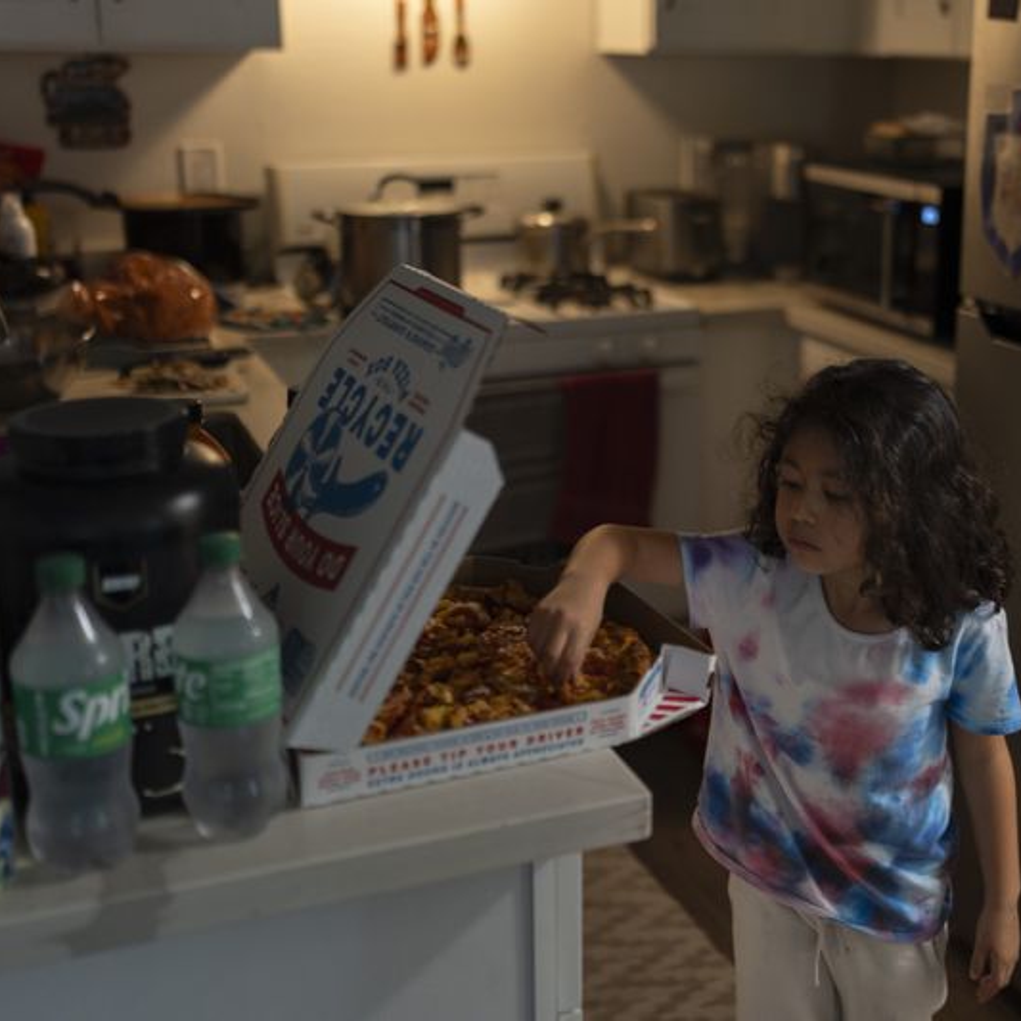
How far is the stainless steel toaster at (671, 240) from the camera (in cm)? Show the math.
Edges: (626, 214), (722, 214)
Physical span: about 22.4 cm
Apparent span = 722 - 626 = 96 px
Focal length: about 1630 px
Distance = focal length * physical span / apparent span = 1630 * 22.4 / 96 = 380.3 cm
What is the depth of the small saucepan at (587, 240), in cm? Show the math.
Edges: (520, 272), (653, 225)
Physical span: about 32.1 cm
Apparent span = sqrt((653 - 520)^2 + (272 - 225)^2) = 141 px
Distance = focal length * physical span / apparent span = 1630 * 32.1 / 141 = 371.1 cm
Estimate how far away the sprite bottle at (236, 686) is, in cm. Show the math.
Edges: (220, 532), (236, 838)
Physical span: about 17.7 cm
Apparent span = sqrt((236 - 220)^2 + (838 - 532)^2) = 306 px
Distance = focal length * physical span / apparent span = 1630 * 17.7 / 306 = 94.3 cm
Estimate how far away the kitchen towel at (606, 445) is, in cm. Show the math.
Edges: (586, 372), (573, 542)
Physical span: about 35.9 cm
Apparent span = sqrt((586 - 573)^2 + (542 - 372)^2) = 170 px
Distance = focal length * physical span / apparent span = 1630 * 35.9 / 170 = 344.2 cm
